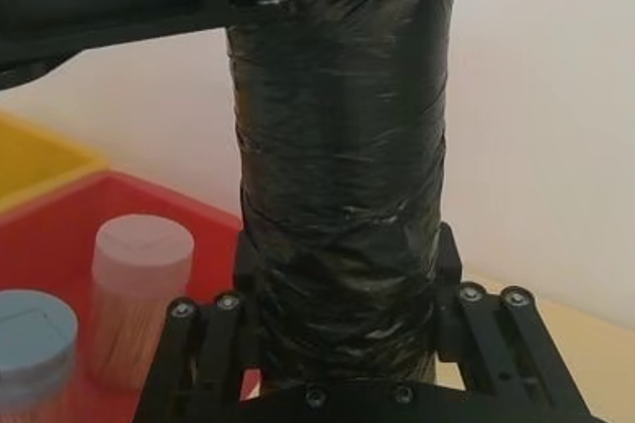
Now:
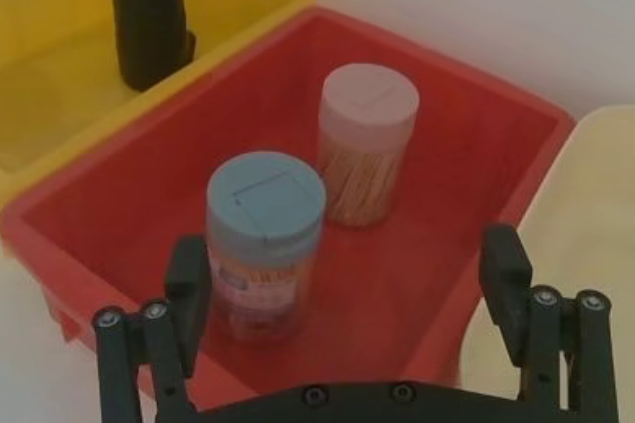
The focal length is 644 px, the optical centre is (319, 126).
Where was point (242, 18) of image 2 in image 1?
[35, 184]
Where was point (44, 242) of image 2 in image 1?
out of view
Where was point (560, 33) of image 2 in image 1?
hidden
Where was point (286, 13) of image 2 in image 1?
[76, 174]
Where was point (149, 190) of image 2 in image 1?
out of view
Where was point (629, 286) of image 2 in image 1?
out of view
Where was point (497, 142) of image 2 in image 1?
hidden
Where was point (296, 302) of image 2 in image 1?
out of view
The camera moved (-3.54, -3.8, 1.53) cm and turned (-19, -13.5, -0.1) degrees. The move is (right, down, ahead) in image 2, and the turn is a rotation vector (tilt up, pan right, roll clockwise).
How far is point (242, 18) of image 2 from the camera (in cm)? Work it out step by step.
Same point in image 1: (35, 184)
Lens distortion: small
Corrected for the turn = (35, 184) rotated by (19, 13.5, 0.1) degrees = (199, -31)
Shift in y = -31 - 18 = -49 px
Pixels from centre = -31 - 126 = -157 px
Depth = (focal length × move down - pixels from centre × move ahead) / shift = (644 × (-3.8) - (-157) × 1.53) / (-49) = (-2447.2 - (-240.21)) / (-49) = -2206.99 / (-49) = 45.0 cm
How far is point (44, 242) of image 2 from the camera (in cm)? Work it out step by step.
Same point in image 1: out of view, so can't triangulate
Depth ≈ 25.4 cm
